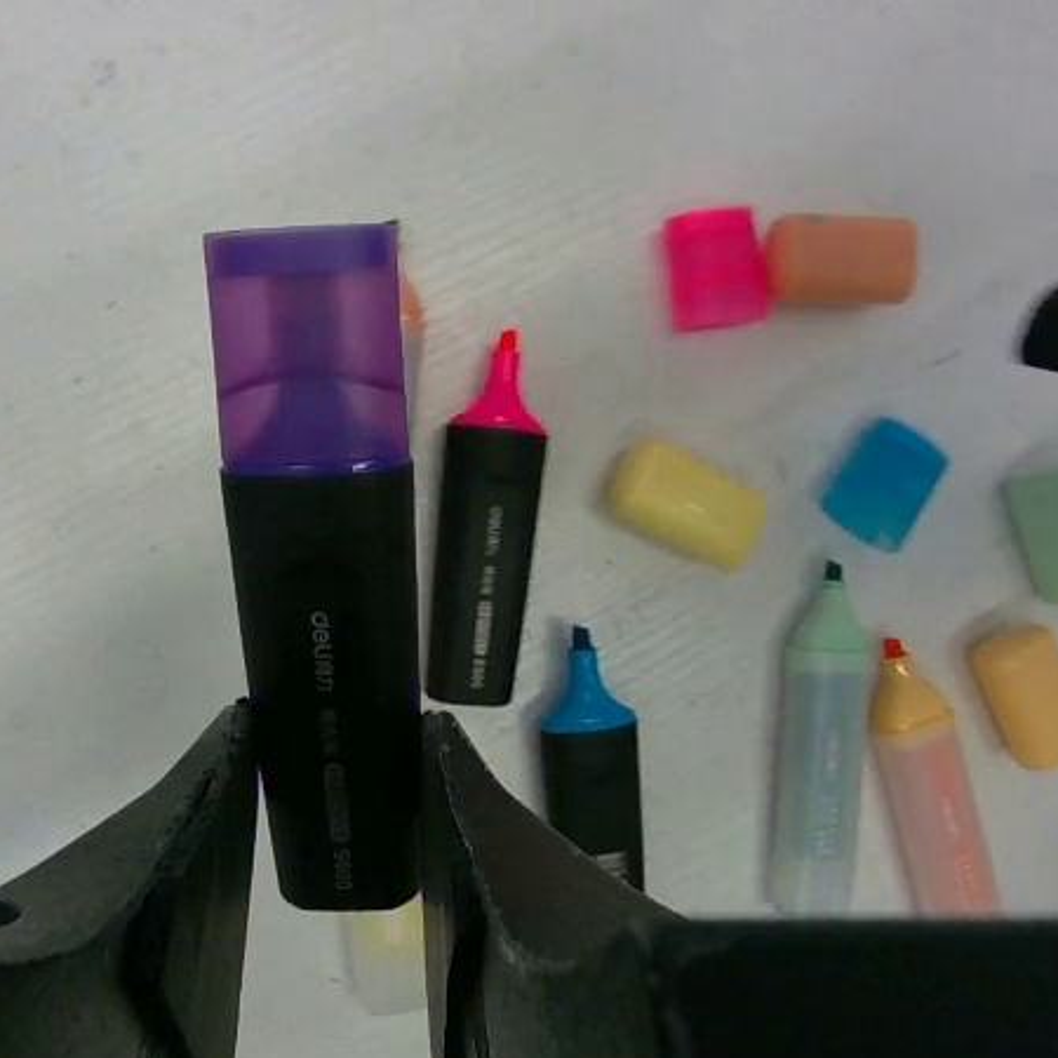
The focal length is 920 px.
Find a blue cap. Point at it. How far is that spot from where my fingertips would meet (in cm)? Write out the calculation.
Where the fingertips would meet: pixel (354, 723), depth ≈ 14.8 cm
Blue cap: pixel (889, 476), depth ≈ 26.0 cm
Ahead = object depth - fingertip depth = 26.0 - 14.8 = 11.2 cm
Right of the fingertips ≈ 14.7 cm
Down from the fingertips ≈ -5.2 cm
Distance = √(ahead² + right² + down²) = √(11.2² + 14.7² + (-5.2)²) = 19.2 cm
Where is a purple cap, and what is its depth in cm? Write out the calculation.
Position in the image: (304, 299)
Edges: (300, 230), (314, 474)
Apparent size = √((314 - 300)² + (474 - 230)²) = 244 px
Real size ≈ 3.1 cm
Depth = focal length × real size / apparent size = 920 × 3.1 / 244 = 11.7 cm
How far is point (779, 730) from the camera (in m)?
0.27
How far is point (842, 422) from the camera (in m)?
0.27
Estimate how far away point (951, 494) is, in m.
0.27
